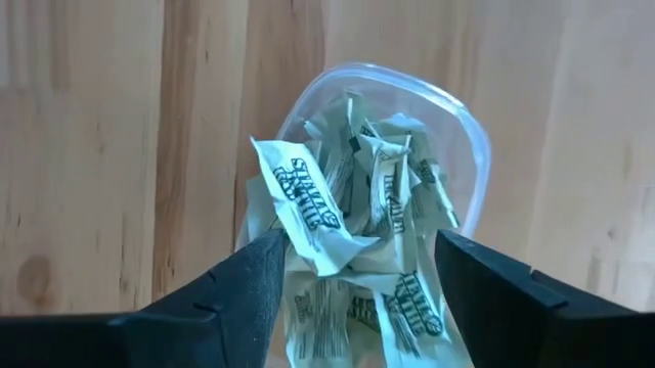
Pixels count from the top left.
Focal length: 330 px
Operator: Between the surface at (48, 194) and the surface at (391, 224), what's closest to the camera?
Robot: In the comparison between the surface at (48, 194) and the surface at (391, 224), the closer to the camera is the surface at (391, 224).
Operator: Between the surface at (270, 149) and the surface at (75, 263), which is further from where the shot was taken?
Robot: In terms of distance to the camera, between the surface at (75, 263) and the surface at (270, 149) the larger belongs to the surface at (75, 263).
Operator: Let me know the depth of the surface at (232, 188).
Robot: From the lens, the surface at (232, 188) is about 188 mm away.
Operator: please estimate depth for the surface at (585, 39)
Robot: The picture puts the surface at (585, 39) at a depth of 189 mm.
Operator: Estimate, in the real 3D scene, the distance from the surface at (75, 263) to the surface at (48, 194).
Robot: The surface at (75, 263) and the surface at (48, 194) sit about 41 mm from each other.
Operator: I want to know how far the surface at (80, 45) is from the camera.
Robot: In camera coordinates, the surface at (80, 45) has a depth of 175 mm.
